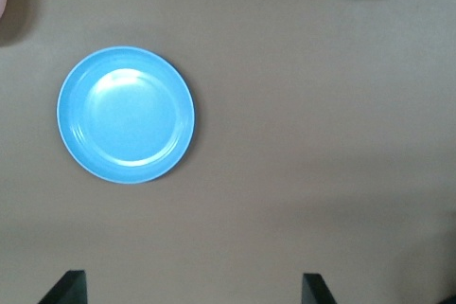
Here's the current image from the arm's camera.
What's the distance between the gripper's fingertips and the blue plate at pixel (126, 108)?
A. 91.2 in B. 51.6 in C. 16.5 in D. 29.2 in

C. 16.5 in

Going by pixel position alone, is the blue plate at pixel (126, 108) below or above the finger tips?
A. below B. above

B. above

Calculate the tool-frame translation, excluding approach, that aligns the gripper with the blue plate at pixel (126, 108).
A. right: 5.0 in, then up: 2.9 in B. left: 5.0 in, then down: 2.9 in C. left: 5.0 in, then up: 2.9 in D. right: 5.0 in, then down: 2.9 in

C. left: 5.0 in, then up: 2.9 in

